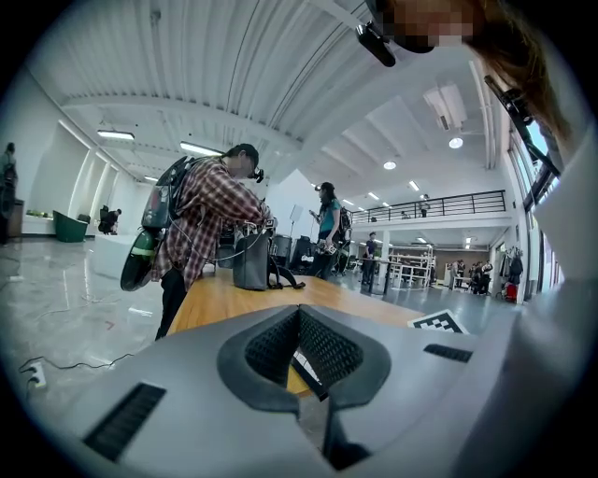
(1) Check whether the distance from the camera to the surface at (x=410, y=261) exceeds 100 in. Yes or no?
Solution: Yes
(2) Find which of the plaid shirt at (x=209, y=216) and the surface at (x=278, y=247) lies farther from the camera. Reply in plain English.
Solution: Of the two, the plaid shirt at (x=209, y=216) and the surface at (x=278, y=247), the farther is the surface at (x=278, y=247).
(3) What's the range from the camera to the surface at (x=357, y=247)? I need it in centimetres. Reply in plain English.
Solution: The distance from the camera to the surface at (x=357, y=247) is 558.2 cm.
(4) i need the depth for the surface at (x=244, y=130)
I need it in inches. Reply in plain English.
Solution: The range from the camera to the surface at (x=244, y=130) is 76.6 in.
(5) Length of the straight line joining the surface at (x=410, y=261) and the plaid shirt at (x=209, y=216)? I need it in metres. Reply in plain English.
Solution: In the real scene, the surface at (x=410, y=261) and the plaid shirt at (x=209, y=216) are separated by 6.128 m, point to point.
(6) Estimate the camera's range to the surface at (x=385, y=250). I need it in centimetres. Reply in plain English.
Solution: In camera coordinates, the surface at (x=385, y=250) has a depth of 496.2 cm.
